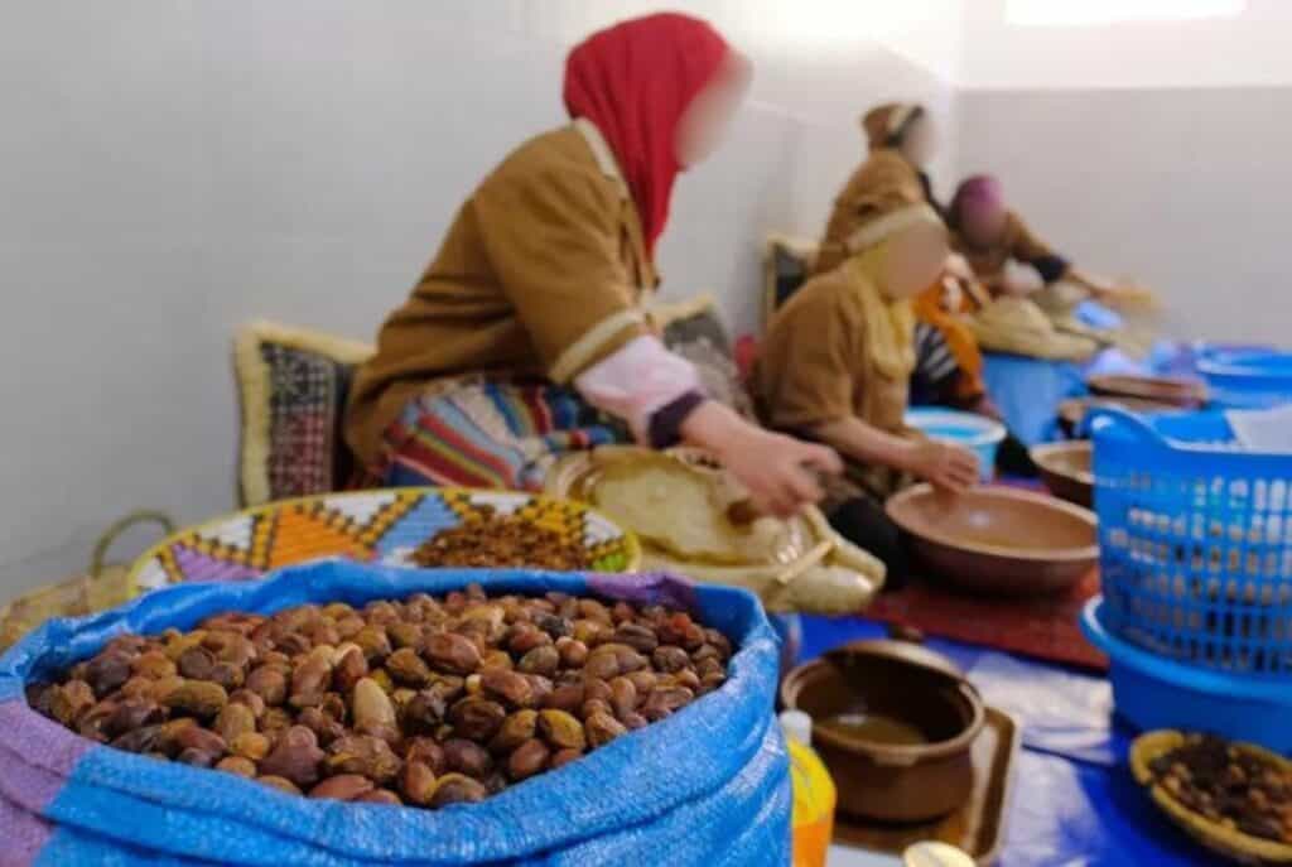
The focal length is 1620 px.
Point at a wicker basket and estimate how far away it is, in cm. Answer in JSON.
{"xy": [774, 581], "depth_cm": 193.3}
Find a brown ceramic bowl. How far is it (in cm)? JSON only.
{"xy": [997, 539], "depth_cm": 268.0}
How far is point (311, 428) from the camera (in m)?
2.463
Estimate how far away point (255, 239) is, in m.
2.382
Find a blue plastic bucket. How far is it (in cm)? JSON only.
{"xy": [962, 433], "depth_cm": 356.9}
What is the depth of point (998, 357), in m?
4.376
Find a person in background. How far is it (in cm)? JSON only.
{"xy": [570, 293], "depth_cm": 218.4}
